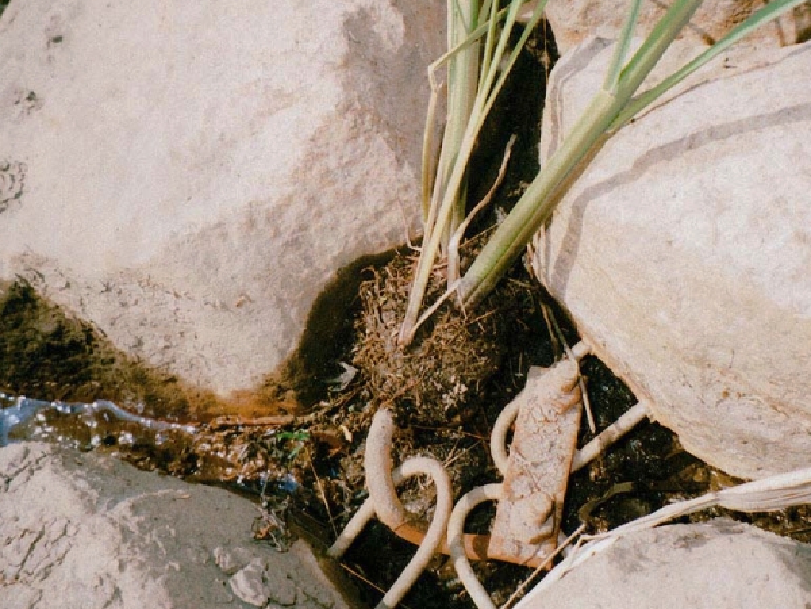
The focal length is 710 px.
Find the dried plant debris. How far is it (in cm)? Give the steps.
Pixel: (434, 351)
Endpoints: (357, 345), (506, 355)
Size in pixels = √((506 − 357)² + (355 − 345)²) = 149 px
Real size ≈ 11.0 cm
Distance = focal length × real size ÷ size in pixels = 710 × 11.0 ÷ 149 = 52.4 cm
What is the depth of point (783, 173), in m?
0.395
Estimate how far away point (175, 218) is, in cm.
49.5
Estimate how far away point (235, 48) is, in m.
0.517
